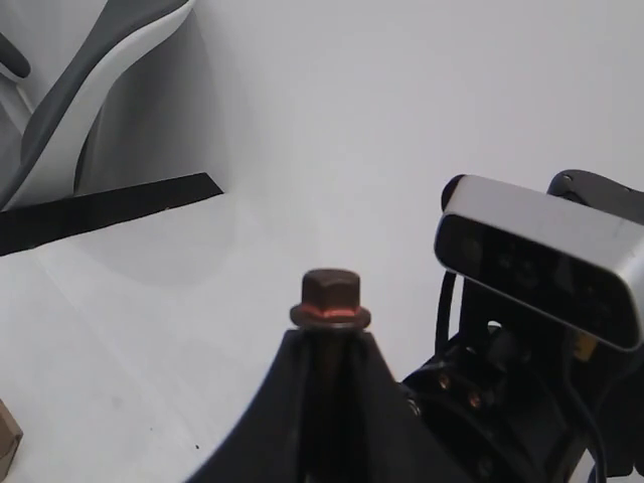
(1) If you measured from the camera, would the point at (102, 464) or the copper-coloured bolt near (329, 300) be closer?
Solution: The copper-coloured bolt near (329, 300)
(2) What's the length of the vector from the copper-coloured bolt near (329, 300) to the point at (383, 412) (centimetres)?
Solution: 2.7 centimetres
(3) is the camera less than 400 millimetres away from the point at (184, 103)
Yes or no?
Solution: No
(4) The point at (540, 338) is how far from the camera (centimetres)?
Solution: 18.8 centimetres
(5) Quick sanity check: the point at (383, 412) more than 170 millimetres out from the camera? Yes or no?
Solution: No
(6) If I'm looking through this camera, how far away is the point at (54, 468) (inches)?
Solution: 13.8 inches
